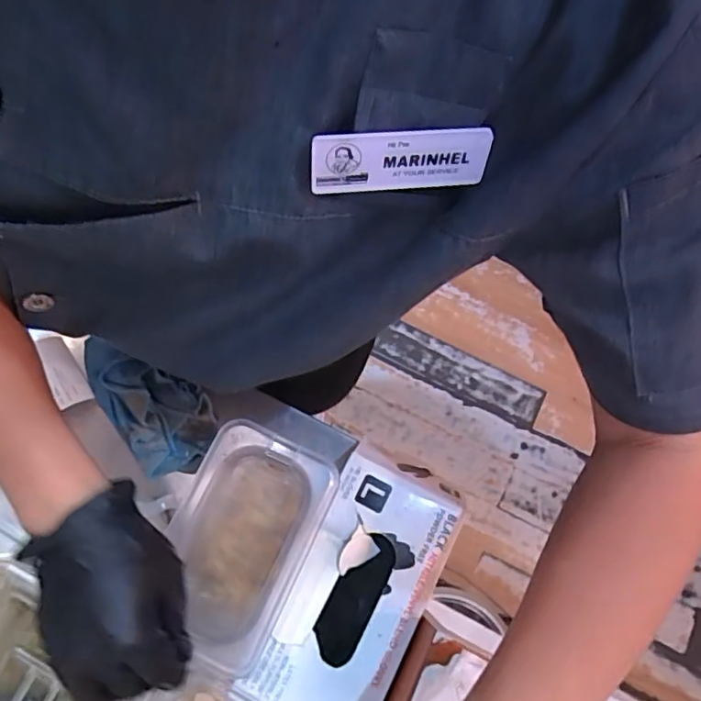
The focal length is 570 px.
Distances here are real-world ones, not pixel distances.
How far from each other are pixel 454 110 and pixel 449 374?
1153mm

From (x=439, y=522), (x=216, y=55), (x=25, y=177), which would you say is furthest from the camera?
(x=439, y=522)

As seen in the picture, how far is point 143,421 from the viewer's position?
53.5 centimetres

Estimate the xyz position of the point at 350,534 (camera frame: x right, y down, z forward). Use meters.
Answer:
(0.000, 0.151, 0.467)

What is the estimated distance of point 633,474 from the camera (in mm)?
296

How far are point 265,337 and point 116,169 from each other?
5.59 inches

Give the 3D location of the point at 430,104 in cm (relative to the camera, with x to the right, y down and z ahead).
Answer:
(3.2, -9.8, 22.7)

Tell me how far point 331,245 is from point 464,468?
1.11 m

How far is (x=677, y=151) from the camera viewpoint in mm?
224

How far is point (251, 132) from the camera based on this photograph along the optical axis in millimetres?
227

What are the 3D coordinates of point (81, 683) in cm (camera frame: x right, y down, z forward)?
(-14.6, 18.1, 30.9)

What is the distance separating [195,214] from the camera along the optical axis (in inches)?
10.00

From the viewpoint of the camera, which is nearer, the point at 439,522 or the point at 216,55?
the point at 216,55

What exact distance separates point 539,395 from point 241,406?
956 millimetres

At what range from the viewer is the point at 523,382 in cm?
135.2

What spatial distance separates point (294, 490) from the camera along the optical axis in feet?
1.67

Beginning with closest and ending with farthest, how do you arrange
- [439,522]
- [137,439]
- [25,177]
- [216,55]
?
[216,55] < [25,177] < [439,522] < [137,439]

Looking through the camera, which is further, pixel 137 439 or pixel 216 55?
pixel 137 439

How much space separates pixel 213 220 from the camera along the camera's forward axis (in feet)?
0.84

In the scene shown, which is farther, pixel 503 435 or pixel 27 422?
pixel 503 435

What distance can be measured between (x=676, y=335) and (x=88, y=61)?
266mm

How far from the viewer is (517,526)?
1.26 metres

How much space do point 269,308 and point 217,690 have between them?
31.4cm
